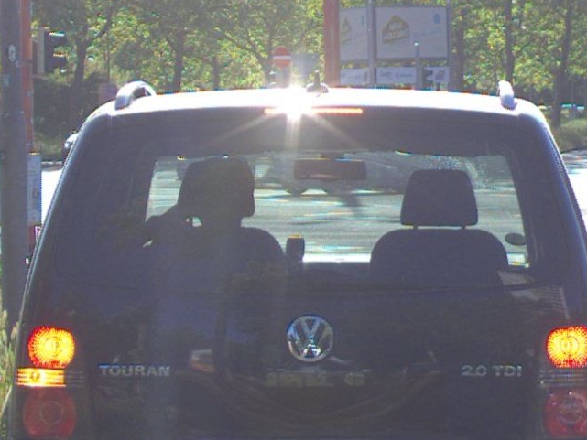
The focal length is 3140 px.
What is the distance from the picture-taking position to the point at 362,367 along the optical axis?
798 centimetres

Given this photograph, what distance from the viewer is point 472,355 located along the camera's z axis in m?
8.00

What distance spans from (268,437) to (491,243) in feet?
2.48

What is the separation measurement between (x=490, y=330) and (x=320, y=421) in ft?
1.61

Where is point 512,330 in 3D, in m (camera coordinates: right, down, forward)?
(0.56, 0.28, 7.98)

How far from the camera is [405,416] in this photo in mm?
8102

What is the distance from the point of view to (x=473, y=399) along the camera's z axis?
313 inches

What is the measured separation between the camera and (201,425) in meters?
8.07

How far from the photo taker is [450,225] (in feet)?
26.5

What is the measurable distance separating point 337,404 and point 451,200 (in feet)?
1.99

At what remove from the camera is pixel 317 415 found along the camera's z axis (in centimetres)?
808

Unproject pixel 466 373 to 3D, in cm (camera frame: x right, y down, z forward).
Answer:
(44, 39, 794)

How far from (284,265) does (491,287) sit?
70.5 inches

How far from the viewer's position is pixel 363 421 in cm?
802

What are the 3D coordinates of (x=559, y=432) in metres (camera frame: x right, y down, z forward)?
(0.68, 0.54, 7.99)

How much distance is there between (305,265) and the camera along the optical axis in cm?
984
